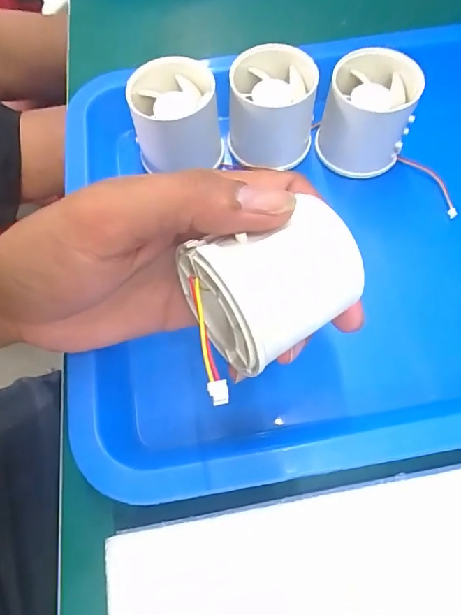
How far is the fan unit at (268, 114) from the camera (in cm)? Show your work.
Edge pixels: (273, 43), (273, 169)
Physical size ≈ 8.1 cm
Size in pixels = 169 - 43 = 126 px
Focal length ≈ 430 px
Depth = focal length · physical size / size in pixels = 430 · 8.1 / 126 = 27.6 cm
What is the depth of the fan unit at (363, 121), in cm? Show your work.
Edge pixels: (392, 49), (343, 176)
Physical size ≈ 8.5 cm
Size in pixels = √((392 - 343)² + (176 - 49)²) = 136 px
Depth = focal length · physical size / size in pixels = 430 · 8.5 / 136 = 26.9 cm
